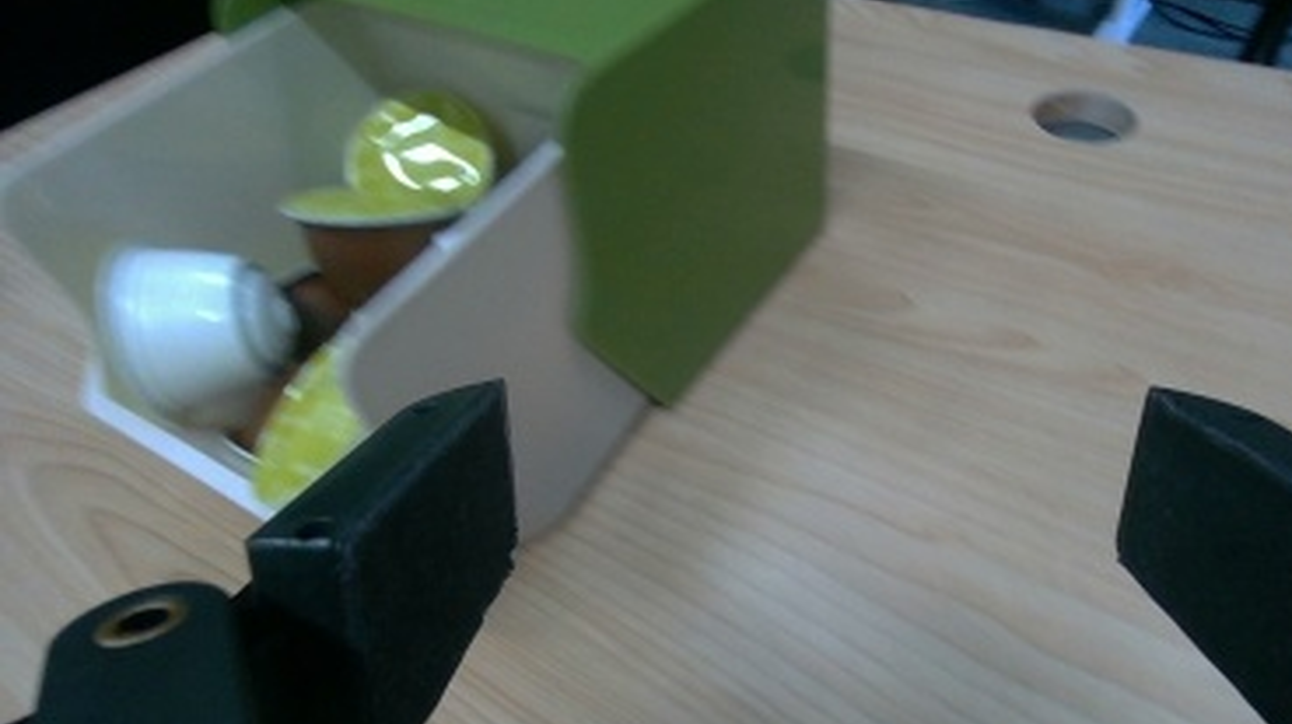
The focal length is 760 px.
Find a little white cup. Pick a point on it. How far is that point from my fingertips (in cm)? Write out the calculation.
Where the fingertips would meet: at (801, 435), depth ≈ 11.2 cm
Little white cup: at (197, 327), depth ≈ 20.5 cm
Ahead = object depth - fingertip depth = 20.5 - 11.2 = 9.3 cm
Right of the fingertips ≈ -15.6 cm
Down from the fingertips ≈ -2.4 cm
Distance = sqrt(ahead^2 + right^2 + down^2) = sqrt(9.3^2 + (-15.6)^2 + (-2.4)^2) = 18.3 cm
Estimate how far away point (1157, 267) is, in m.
0.304
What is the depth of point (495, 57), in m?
0.249
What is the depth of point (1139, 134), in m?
0.364
